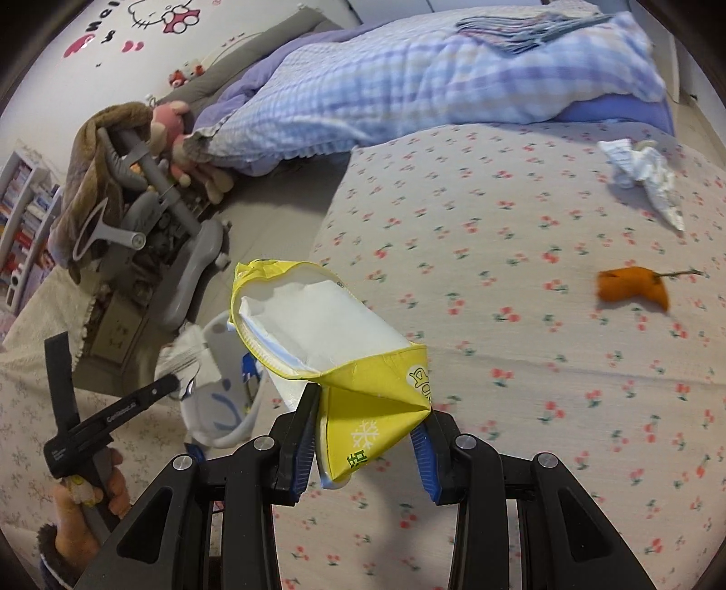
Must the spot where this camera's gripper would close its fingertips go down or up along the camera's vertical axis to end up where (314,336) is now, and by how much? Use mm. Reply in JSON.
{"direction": "up", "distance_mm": 29}

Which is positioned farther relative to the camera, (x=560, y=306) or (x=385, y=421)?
(x=560, y=306)

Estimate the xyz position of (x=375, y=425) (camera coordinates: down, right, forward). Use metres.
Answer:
(0.037, 0.004, 0.093)

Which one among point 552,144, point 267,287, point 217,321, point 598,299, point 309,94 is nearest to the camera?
point 267,287

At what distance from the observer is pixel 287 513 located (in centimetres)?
18.6

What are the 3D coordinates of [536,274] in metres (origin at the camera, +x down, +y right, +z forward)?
(-0.034, 0.129, 0.182)

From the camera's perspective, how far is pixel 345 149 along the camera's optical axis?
57.3 centimetres

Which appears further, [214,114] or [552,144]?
[214,114]

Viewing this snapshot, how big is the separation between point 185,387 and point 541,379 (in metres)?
0.314

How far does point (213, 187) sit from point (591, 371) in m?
1.704

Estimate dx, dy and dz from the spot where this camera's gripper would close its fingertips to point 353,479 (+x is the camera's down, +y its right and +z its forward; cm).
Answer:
(7.9, -0.9, 4.9)

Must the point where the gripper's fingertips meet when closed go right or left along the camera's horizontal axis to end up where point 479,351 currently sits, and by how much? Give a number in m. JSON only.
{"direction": "right", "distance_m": 0.077}

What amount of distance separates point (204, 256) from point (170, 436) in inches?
29.38

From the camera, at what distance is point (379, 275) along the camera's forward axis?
0.811 feet

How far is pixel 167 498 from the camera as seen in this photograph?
1.89 inches

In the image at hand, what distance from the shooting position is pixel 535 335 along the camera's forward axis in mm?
165

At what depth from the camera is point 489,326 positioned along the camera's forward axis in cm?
18.4

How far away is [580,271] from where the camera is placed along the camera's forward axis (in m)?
0.164

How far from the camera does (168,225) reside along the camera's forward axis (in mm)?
1351

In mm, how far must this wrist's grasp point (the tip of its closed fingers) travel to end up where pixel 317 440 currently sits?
40

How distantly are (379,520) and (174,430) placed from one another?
68.4cm

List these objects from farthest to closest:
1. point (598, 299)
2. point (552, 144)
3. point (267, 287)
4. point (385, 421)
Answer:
point (552, 144)
point (598, 299)
point (267, 287)
point (385, 421)

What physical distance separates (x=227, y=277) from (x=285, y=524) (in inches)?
40.08

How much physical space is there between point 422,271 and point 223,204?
165.2cm

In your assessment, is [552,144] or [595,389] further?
[552,144]

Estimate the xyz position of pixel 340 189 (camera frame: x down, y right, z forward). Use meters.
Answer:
(-0.180, -0.034, 0.358)

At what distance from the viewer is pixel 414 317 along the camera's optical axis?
0.215 metres
